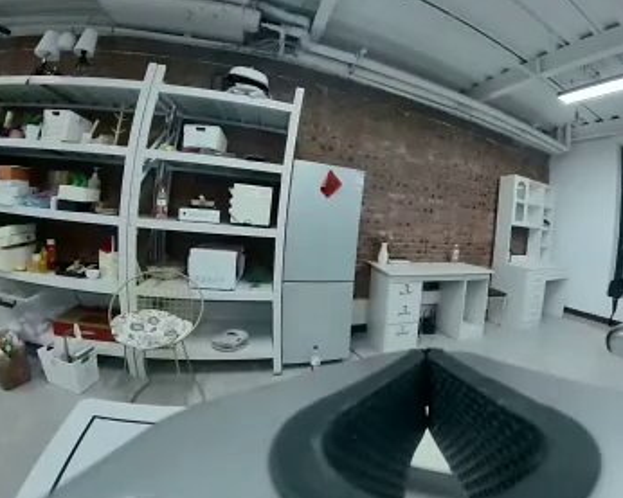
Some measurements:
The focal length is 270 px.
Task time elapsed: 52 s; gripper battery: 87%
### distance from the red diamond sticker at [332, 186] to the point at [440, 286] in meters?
1.72 m

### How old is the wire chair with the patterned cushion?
I can't tell the chair's age from a photo.

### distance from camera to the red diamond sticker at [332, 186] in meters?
1.94 m

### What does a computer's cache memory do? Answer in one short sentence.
It keeps frequently used data close to the processor so it can be reached faster.

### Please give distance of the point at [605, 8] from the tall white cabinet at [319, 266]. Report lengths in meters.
2.88 m

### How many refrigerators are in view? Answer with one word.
One

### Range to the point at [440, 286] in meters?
2.74 m

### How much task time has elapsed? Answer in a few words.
52 seconds

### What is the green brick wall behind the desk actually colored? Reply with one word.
Brown

